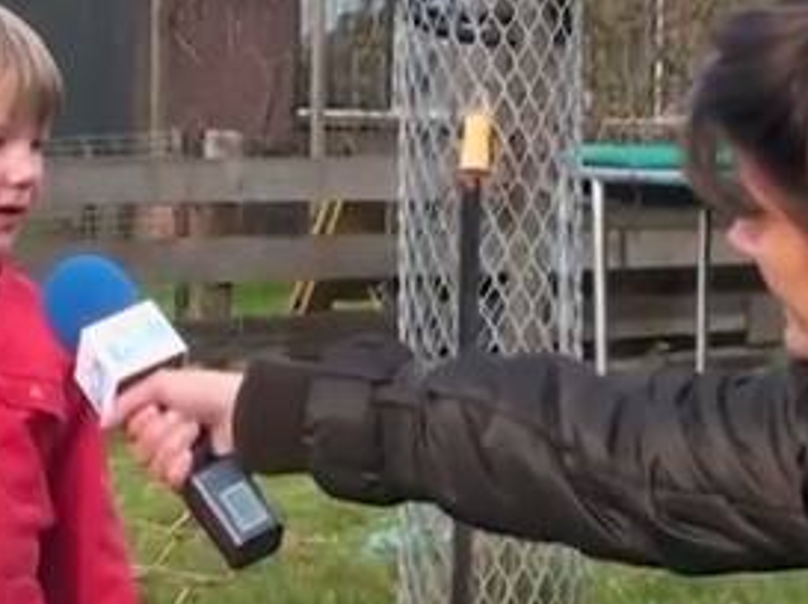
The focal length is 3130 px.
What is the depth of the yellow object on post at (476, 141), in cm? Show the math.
Edge pixels: (479, 106), (474, 185)
Real size ≈ 16.8 cm
Size in pixels = sqrt((479 - 474)^2 + (185 - 106)^2) = 79 px
Depth = focal length * real size / size in pixels = 3130 * 16.8 / 79 = 665.6 cm
